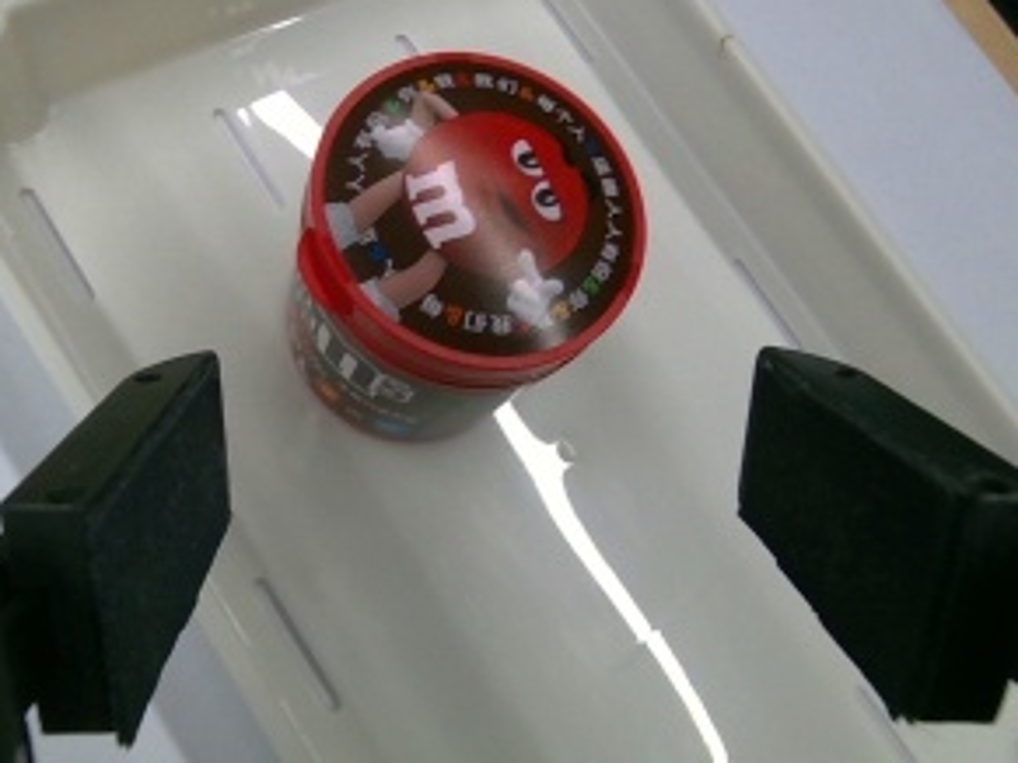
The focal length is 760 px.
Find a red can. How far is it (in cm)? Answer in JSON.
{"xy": [470, 236], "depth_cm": 13.4}
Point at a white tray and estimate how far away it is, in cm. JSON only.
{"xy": [470, 607], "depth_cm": 19.4}
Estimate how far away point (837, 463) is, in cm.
8.1
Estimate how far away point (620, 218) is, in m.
0.145
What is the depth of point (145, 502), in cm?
7.2
